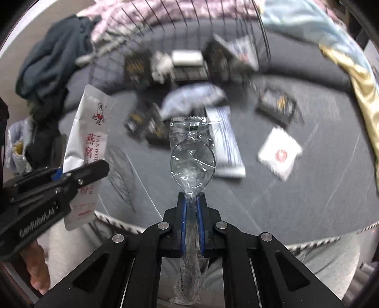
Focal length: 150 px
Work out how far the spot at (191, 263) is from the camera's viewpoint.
9.7 centimetres
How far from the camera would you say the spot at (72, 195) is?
11.2 centimetres
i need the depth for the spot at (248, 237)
6.6 centimetres
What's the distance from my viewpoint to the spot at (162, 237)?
7.0 centimetres
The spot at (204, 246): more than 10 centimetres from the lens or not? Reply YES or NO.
NO
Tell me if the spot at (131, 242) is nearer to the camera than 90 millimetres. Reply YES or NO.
YES
